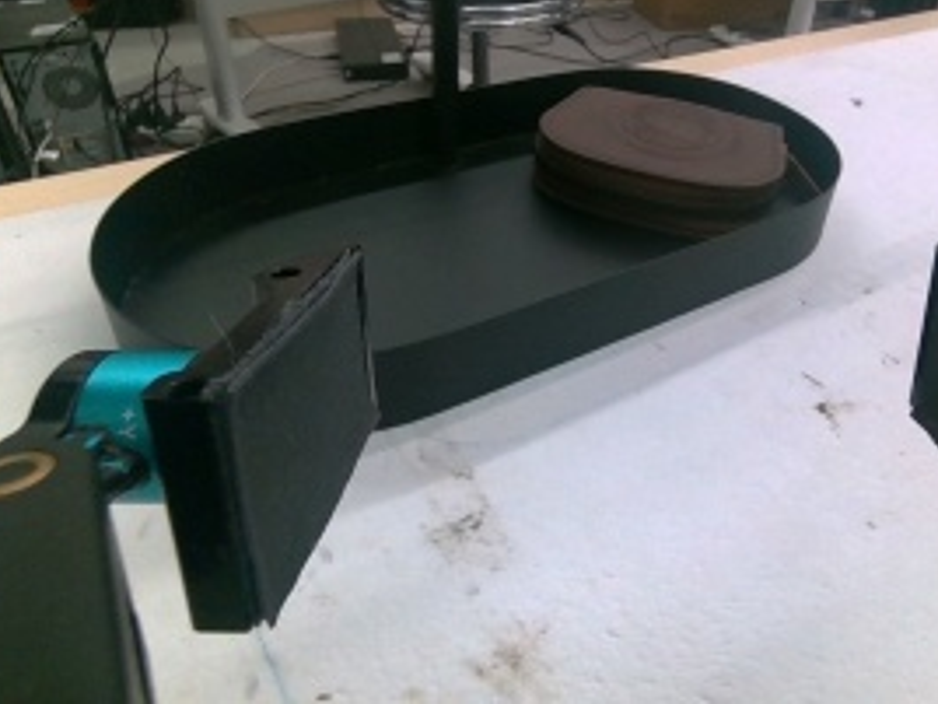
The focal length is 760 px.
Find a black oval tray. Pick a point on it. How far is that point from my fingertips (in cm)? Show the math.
Where the fingertips would meet: at (642, 334), depth ≈ 11.4 cm
Black oval tray: at (512, 281), depth ≈ 28.7 cm
Forward = object depth - fingertip depth = 28.7 - 11.4 = 17.3 cm
Right of the fingertips ≈ -3.4 cm
Down from the fingertips ≈ -0.8 cm
Straight-line distance = √(forward² + right² + down²) = √(17.3² + (-3.4)² + (-0.8)²) = 17.6 cm
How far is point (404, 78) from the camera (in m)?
2.128
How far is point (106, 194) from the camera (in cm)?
32.7
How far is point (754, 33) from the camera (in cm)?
261.1
